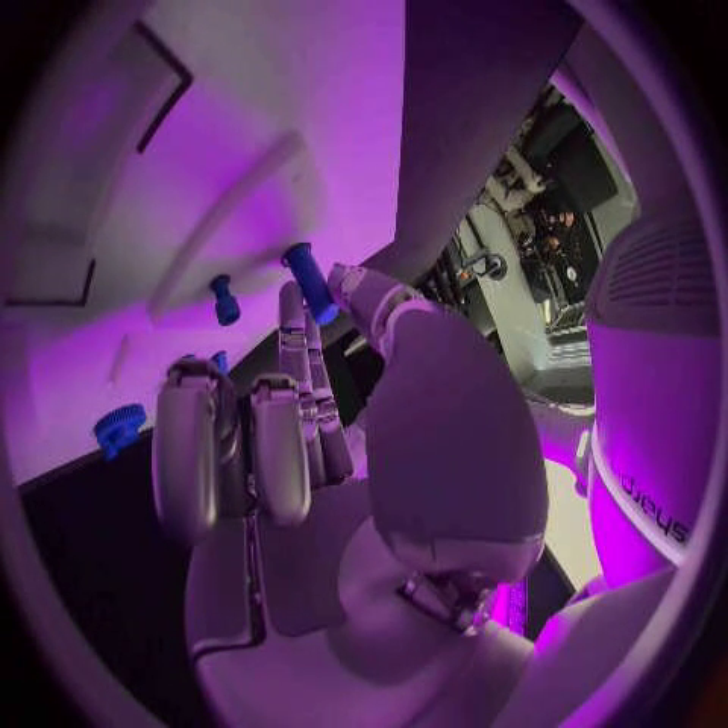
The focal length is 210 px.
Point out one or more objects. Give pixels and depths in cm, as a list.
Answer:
- small blue peg (311, 282): 11.5 cm

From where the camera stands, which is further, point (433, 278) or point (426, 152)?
point (433, 278)

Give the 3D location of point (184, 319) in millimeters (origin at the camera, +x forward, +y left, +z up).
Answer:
(97, 108, 21)

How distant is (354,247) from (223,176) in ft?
0.442

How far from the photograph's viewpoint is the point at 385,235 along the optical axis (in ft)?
0.631

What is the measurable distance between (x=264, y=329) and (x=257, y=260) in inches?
4.55

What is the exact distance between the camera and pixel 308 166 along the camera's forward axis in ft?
0.249

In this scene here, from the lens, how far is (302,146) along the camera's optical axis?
0.213 ft

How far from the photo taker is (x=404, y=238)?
0.755 ft

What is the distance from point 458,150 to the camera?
118 millimetres

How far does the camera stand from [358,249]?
0.184 meters

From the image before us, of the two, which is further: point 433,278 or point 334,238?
point 433,278

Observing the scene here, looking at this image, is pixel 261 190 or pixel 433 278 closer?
pixel 261 190

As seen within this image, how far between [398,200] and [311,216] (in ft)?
0.266

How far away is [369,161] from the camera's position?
0.305 ft

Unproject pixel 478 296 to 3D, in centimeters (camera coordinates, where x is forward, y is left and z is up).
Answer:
(141.9, -93.3, 41.4)

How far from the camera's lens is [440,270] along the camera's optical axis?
1.787ft

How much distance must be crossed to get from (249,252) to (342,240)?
0.258 ft
